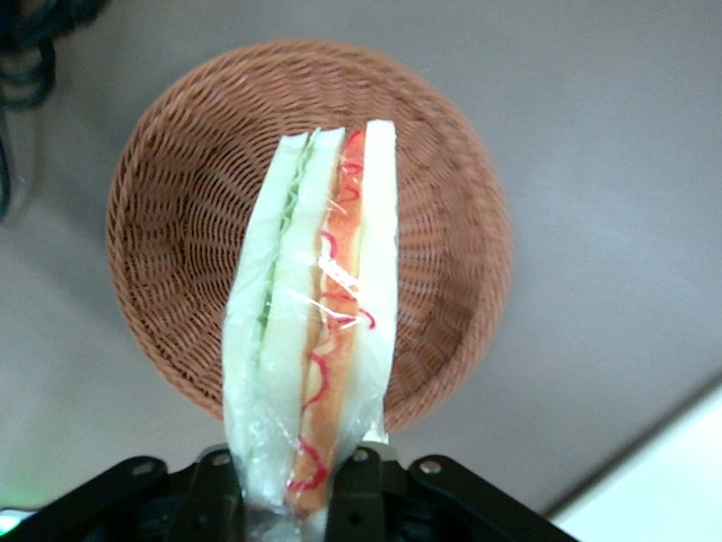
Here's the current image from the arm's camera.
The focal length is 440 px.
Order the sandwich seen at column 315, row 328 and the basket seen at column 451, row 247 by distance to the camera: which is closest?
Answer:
The sandwich is closer to the camera.
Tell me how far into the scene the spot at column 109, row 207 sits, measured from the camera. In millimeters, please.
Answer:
Somewhere near 321 mm.
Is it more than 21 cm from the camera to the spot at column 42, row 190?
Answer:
Yes
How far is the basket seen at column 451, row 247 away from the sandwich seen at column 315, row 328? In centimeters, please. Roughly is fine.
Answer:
I'd say 23 cm.
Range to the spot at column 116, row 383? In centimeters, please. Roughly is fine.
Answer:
Close to 41 cm.
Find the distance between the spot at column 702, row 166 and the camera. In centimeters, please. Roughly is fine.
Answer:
Its depth is about 32 cm.
